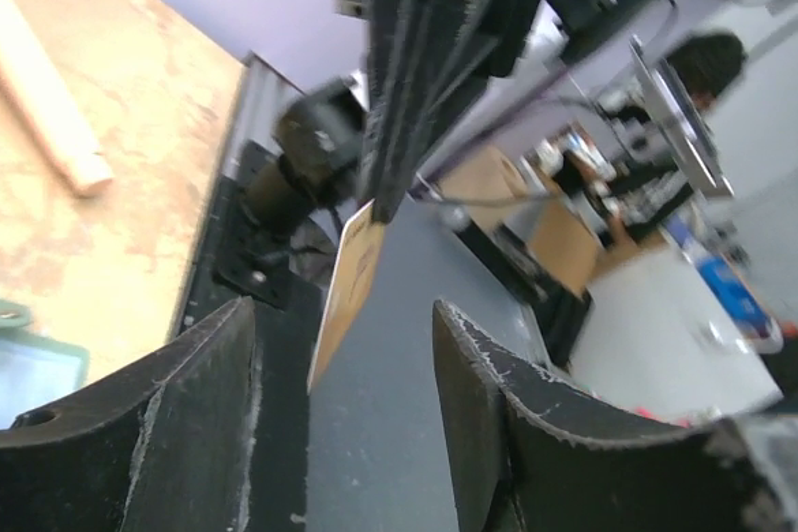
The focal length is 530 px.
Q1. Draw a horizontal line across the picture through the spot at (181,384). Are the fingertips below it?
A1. no

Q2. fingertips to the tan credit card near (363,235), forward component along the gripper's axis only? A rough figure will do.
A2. 36 mm

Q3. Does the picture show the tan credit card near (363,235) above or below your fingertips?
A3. above

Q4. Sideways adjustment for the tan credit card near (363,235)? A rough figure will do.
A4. 6 mm to the right

